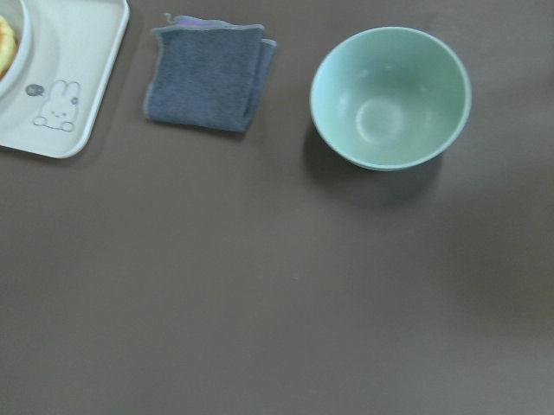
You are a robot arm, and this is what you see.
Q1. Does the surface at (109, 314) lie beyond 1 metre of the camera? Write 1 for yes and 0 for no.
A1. 0

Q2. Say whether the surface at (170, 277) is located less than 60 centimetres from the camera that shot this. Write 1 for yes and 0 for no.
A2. 1

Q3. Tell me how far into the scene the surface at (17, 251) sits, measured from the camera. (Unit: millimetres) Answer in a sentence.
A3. The distance from the camera to the surface at (17, 251) is 456 millimetres.

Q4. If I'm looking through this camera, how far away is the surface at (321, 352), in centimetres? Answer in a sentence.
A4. The surface at (321, 352) is at a depth of 37 centimetres.

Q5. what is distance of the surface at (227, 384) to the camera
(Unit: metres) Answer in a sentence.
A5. Relative to the camera, the surface at (227, 384) sits at a depth of 0.38 metres.

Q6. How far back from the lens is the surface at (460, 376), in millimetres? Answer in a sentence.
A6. The surface at (460, 376) lies at roughly 342 millimetres from the camera.

